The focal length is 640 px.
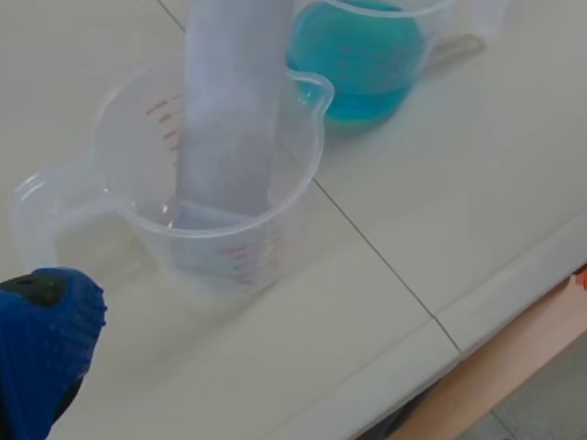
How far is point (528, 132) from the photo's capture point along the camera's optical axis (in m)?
0.383

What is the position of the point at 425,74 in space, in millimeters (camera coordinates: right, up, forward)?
(82, 90, 403)

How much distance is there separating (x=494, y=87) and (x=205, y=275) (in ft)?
0.721

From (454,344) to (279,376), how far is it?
8.9 centimetres

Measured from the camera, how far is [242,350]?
1.013ft

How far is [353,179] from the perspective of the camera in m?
0.361

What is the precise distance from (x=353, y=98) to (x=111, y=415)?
21.3 centimetres

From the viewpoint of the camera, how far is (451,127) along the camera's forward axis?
383 mm

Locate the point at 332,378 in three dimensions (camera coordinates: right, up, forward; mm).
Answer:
(19, -77, 303)

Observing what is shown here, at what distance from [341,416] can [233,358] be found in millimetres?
59

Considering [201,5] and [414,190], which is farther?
[414,190]

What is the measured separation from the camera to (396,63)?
13.64 inches

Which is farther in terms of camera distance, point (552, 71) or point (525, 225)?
point (552, 71)

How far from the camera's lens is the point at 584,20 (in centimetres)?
43.4

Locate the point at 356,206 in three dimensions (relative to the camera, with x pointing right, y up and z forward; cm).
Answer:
(3.5, 0.7, 35.2)

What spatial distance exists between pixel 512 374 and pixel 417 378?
10.39 inches

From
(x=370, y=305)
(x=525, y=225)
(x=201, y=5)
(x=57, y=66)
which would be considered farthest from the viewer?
(x=57, y=66)

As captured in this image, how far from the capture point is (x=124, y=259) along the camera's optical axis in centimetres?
33.2

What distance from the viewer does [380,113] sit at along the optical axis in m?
0.378

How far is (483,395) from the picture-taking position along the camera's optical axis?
519mm

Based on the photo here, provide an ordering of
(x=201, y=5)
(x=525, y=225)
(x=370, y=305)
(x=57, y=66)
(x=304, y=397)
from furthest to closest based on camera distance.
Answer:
1. (x=57, y=66)
2. (x=525, y=225)
3. (x=370, y=305)
4. (x=304, y=397)
5. (x=201, y=5)

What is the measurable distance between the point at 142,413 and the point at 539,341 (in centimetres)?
38.4

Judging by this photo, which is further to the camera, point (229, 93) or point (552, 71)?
point (552, 71)
